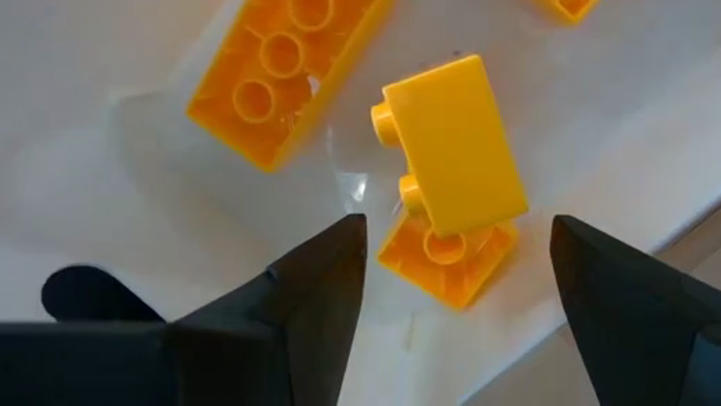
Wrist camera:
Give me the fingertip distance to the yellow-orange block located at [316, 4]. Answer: approx. 78 mm
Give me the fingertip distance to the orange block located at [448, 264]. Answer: approx. 42 mm
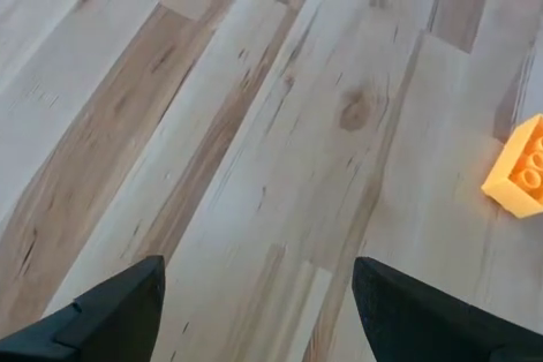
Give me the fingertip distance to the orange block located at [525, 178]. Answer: approx. 229 mm
